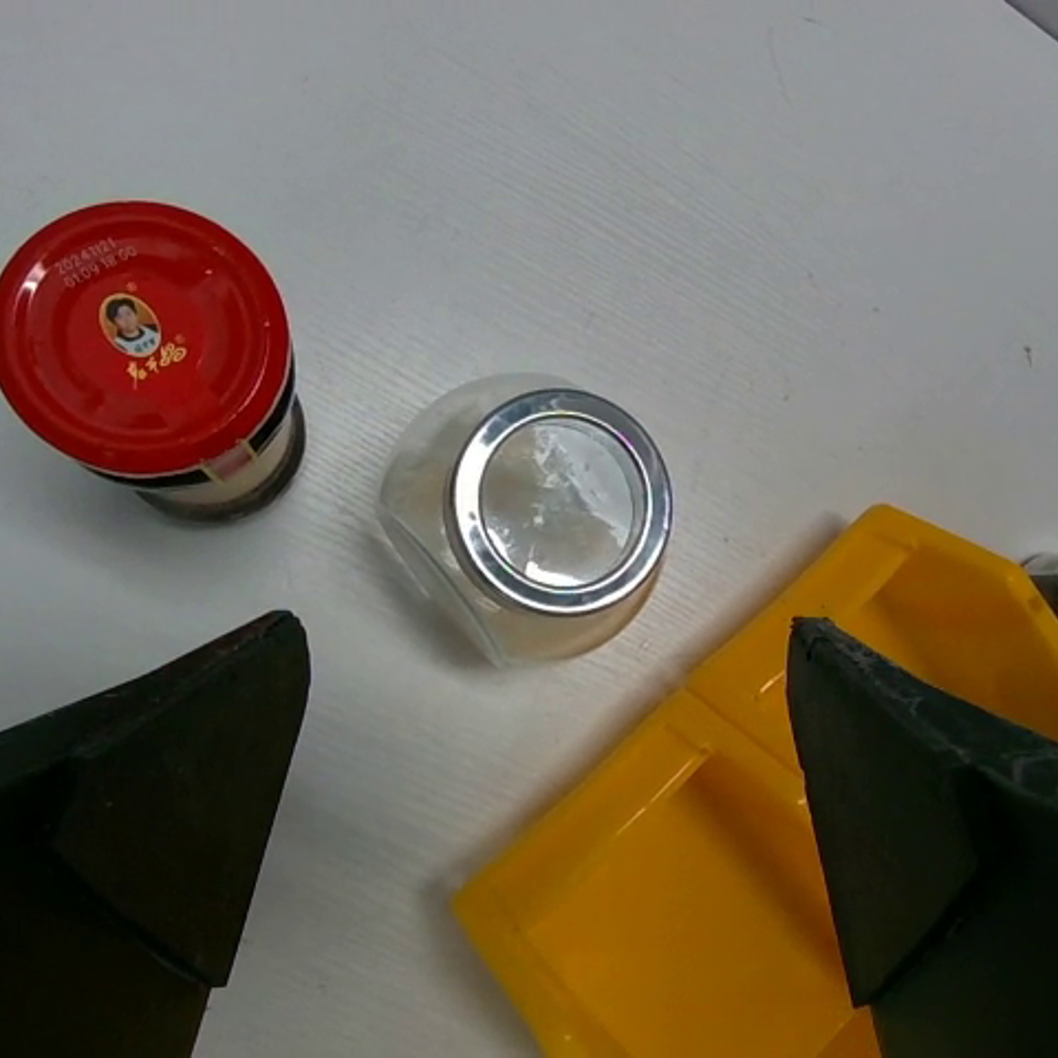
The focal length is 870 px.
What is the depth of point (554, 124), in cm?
37.7
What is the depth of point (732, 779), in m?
0.32
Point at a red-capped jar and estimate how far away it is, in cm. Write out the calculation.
Location: (137, 320)
Edges: (93, 472), (226, 231)
Span in the image = √((226 - 93)² + (472 - 231)²) = 275 px
Physical span ≈ 6.5 cm
Distance from the camera = focal length · physical span / span in the image = 870 · 6.5 / 275 = 20.6 cm
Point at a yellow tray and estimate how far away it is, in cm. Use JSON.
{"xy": [651, 920], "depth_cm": 35.4}
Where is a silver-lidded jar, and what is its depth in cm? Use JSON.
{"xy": [525, 494], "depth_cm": 25.6}
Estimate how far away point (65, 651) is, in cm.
30.8
